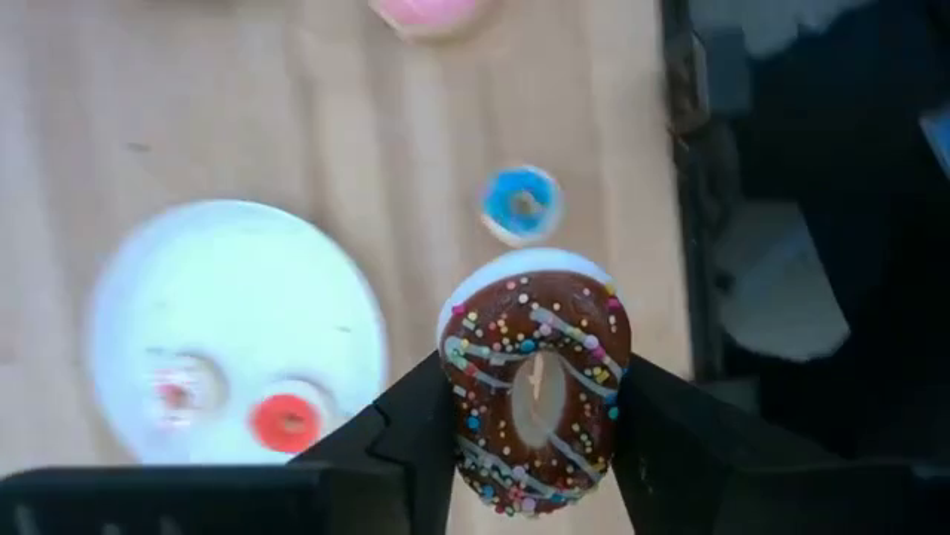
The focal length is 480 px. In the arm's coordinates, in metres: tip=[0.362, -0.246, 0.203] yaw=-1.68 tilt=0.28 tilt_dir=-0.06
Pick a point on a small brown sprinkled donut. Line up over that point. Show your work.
Small brown sprinkled donut: at (536, 390)
Where the gripper would land: (523, 356)
Gap right in the image ~ 0.001 m
Gap up in the image ~ -0.001 m
Image right, in the arm's axes = (cos(yaw), sin(yaw)) = (cos(-1.68), sin(-1.68)) = (-0.109, -0.994)
Image up, in the arm's axes = (-sin(yaw), cos(yaw)) = (0.994, -0.109)
Move = gap right * image right + gap up * image up = 0.001 * (-0.109, -0.994) + (-0.001) * (0.994, -0.109) = (-0.001, -0.001) m
Goal = tip + move = (0.362, -0.246) + (-0.001, -0.001) = (0.361, -0.247) m
Distance to move = sqrt((-0.001)**2 + (-0.001)**2) = 0.001 m
Lined up already (within 0.02 m)? 0.001 < 0.02, so yes
